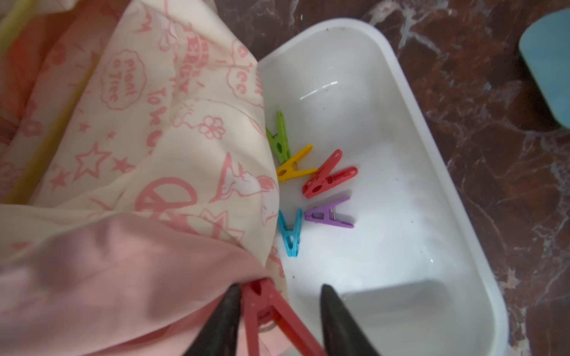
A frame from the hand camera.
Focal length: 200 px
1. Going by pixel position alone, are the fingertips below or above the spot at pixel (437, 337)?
above
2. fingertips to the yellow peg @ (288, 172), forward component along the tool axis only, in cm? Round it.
14 cm
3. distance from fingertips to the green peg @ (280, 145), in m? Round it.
0.16 m
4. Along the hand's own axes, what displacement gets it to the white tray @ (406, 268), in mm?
right by 113 mm, down by 58 mm and forward by 64 mm
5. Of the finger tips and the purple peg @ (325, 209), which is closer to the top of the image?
the purple peg @ (325, 209)
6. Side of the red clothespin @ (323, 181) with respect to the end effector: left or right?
right
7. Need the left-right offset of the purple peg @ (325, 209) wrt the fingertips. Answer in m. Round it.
right by 0.05 m
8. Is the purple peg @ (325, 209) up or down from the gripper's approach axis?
down
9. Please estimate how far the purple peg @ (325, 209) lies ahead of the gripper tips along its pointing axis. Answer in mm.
107 mm
